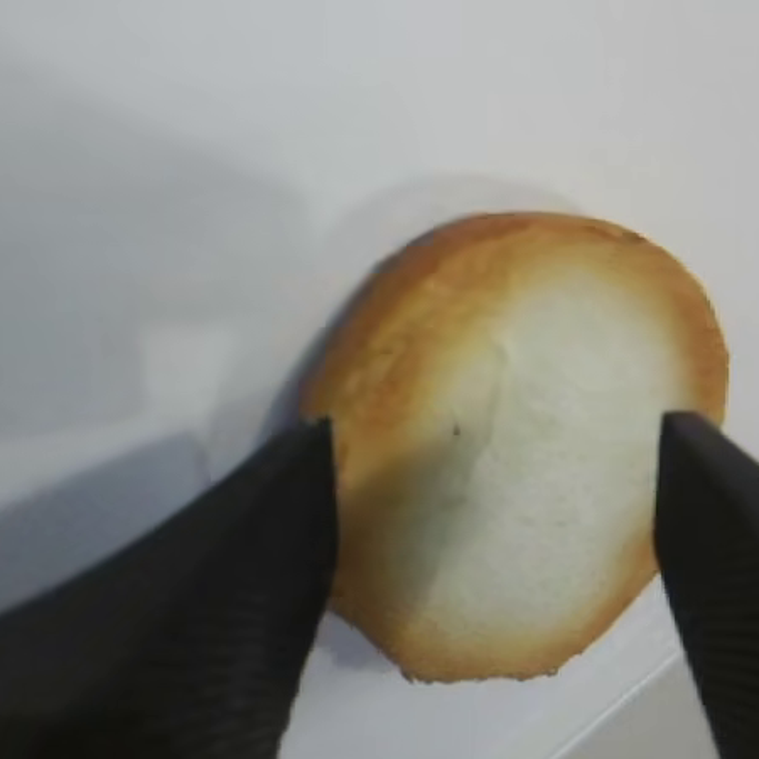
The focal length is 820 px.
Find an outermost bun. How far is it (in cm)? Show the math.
Position in the image: (500, 371)
Edges: (399, 667), (591, 220)
Span in the image = √((591 - 399)² + (667 - 220)²) = 486 px
Actual span ≈ 9.3 cm
Depth = focal length × actual span / span in the image = 820 × 9.3 / 486 = 15.7 cm
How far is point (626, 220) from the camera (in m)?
0.180
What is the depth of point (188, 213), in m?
0.134
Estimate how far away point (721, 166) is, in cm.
18.9
